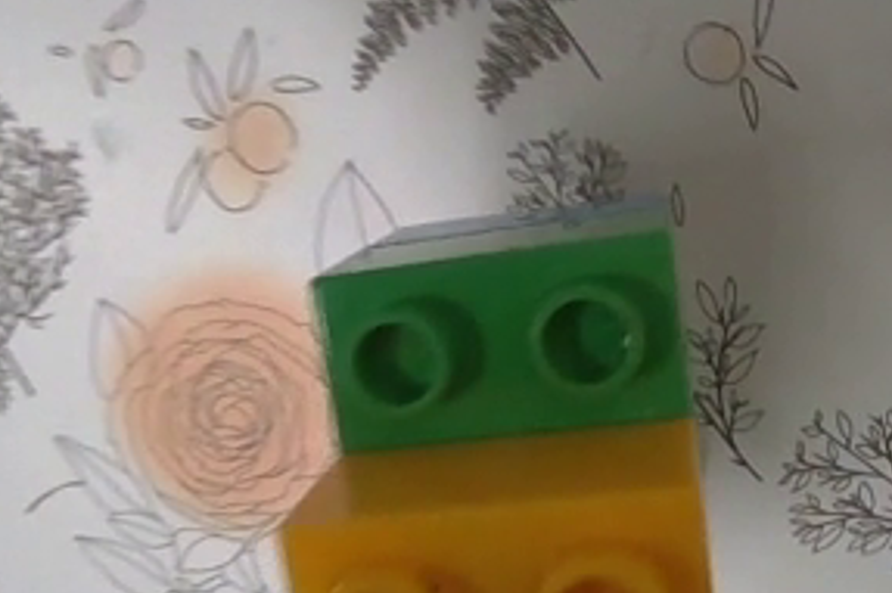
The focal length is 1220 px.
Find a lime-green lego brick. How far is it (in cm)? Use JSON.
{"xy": [498, 327], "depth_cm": 10.2}
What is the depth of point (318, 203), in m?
0.183
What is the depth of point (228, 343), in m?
0.191
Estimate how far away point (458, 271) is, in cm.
10.2
